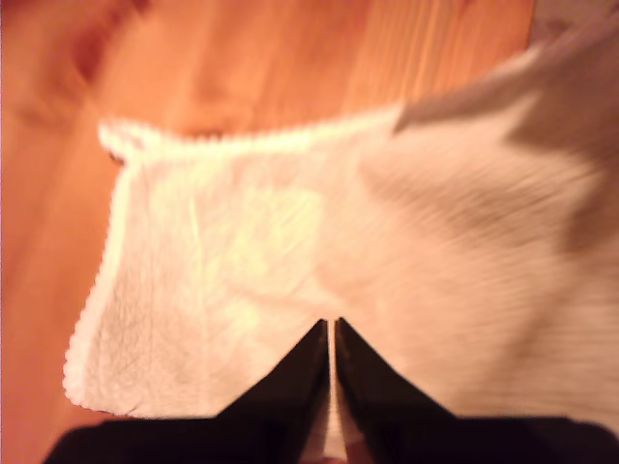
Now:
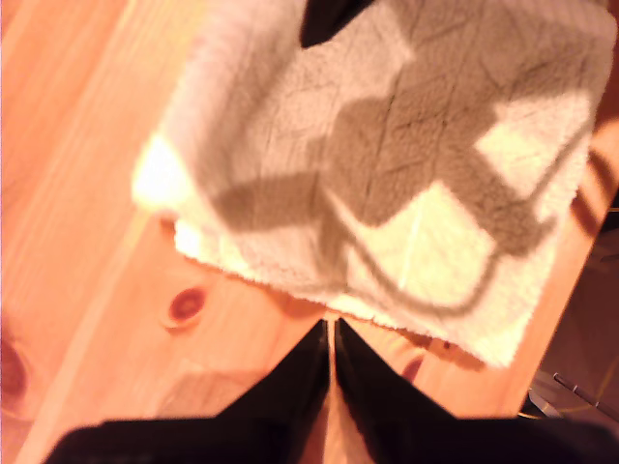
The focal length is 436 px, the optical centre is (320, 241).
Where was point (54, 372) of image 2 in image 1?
out of view
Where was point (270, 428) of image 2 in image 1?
on the gripper
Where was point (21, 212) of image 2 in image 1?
out of view
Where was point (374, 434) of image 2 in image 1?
on the gripper
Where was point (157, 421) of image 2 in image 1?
on the gripper
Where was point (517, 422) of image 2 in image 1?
on the gripper
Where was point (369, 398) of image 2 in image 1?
on the gripper
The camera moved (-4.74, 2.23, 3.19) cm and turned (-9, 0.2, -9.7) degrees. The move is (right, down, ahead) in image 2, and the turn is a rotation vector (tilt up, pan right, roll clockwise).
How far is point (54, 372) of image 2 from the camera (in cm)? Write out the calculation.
In image 1: out of view, so can't triangulate
Depth: about 19.1 cm
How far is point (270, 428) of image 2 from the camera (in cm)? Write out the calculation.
In image 1: it moves with the camera, so can't triangulate
Depth: about 6.2 cm
